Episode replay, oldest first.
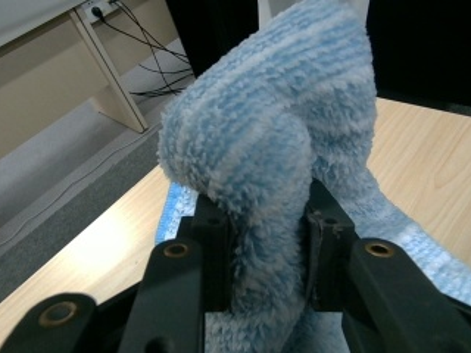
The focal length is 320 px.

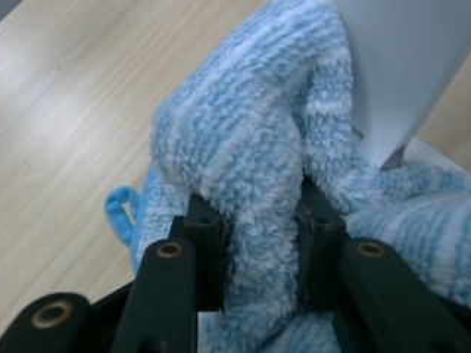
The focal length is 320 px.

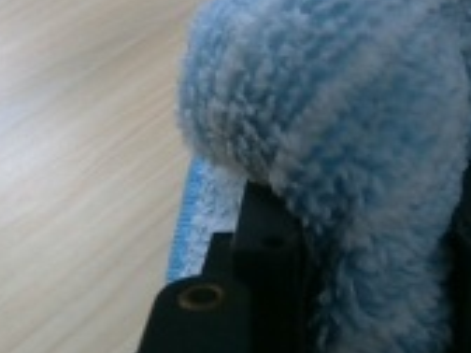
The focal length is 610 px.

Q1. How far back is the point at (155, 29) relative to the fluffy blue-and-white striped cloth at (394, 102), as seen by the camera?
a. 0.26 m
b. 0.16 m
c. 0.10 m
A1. a. 0.26 m

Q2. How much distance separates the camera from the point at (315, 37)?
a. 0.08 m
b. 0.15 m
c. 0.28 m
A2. a. 0.08 m

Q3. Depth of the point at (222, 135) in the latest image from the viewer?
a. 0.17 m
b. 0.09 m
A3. b. 0.09 m

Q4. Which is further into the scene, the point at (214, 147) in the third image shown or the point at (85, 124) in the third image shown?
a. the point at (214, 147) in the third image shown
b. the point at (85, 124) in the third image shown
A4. b. the point at (85, 124) in the third image shown

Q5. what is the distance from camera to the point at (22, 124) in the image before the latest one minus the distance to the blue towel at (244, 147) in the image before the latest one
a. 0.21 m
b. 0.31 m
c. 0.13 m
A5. c. 0.13 m

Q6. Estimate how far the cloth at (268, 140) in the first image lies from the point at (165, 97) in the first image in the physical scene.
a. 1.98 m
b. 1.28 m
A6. a. 1.98 m

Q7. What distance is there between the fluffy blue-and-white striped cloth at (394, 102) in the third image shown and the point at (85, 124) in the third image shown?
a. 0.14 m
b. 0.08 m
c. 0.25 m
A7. c. 0.25 m

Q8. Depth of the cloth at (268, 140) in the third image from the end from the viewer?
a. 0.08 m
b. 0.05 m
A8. a. 0.08 m

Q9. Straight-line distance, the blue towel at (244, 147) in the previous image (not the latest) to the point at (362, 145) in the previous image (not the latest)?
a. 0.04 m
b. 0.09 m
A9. a. 0.04 m

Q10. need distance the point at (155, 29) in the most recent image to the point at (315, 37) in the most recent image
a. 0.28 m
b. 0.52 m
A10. a. 0.28 m

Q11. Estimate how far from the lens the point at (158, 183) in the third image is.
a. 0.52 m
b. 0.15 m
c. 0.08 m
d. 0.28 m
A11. d. 0.28 m

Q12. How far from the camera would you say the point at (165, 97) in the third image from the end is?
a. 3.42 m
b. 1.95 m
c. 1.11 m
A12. b. 1.95 m

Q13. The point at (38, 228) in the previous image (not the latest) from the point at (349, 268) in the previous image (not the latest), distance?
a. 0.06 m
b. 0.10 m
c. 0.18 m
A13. c. 0.18 m

